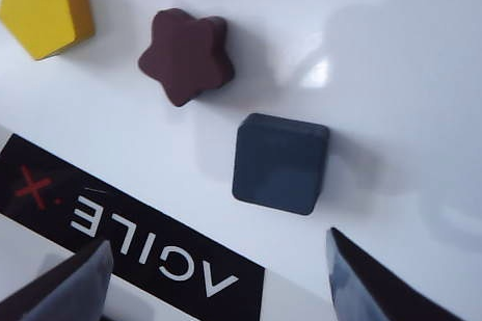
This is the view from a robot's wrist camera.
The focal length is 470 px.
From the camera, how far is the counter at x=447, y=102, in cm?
15.1 cm
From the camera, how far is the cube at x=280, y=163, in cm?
16.2 cm
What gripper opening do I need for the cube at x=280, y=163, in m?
0.032 m
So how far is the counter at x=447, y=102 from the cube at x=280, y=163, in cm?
5.7 cm
